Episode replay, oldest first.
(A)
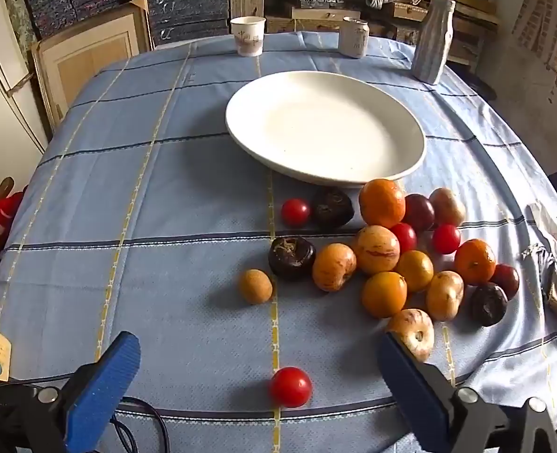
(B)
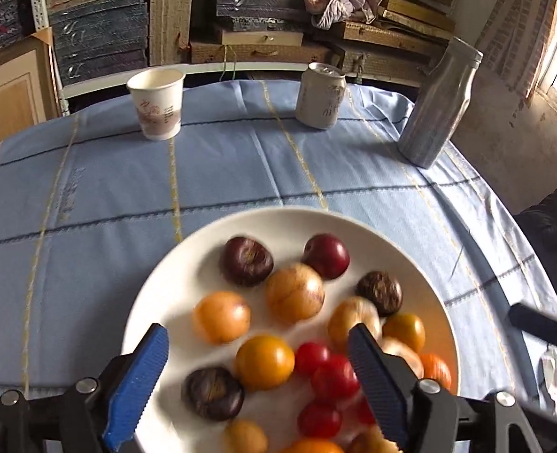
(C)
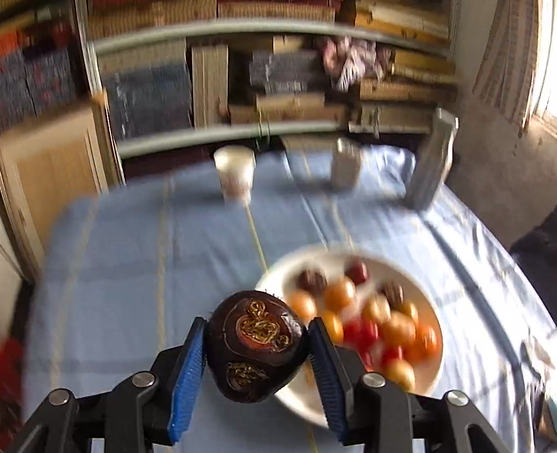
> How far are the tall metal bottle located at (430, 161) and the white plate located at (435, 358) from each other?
371 mm.
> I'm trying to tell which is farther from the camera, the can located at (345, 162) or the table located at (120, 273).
The can.
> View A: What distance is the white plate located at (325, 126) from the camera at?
371 mm.
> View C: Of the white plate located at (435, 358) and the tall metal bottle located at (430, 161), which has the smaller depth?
The white plate.
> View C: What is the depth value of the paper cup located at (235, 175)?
498 mm.
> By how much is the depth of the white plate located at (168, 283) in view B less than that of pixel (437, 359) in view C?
96 mm.
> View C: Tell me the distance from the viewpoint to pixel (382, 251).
471 mm.
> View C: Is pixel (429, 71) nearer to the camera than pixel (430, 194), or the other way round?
Pixel (430, 194).
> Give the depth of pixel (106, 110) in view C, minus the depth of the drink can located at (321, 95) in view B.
626 mm.
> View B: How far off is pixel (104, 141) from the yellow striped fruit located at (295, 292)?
337 mm.
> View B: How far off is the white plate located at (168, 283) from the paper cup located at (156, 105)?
227 mm.
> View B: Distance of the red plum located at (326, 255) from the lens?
222 mm.
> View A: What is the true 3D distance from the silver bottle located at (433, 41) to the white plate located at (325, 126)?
368 mm.
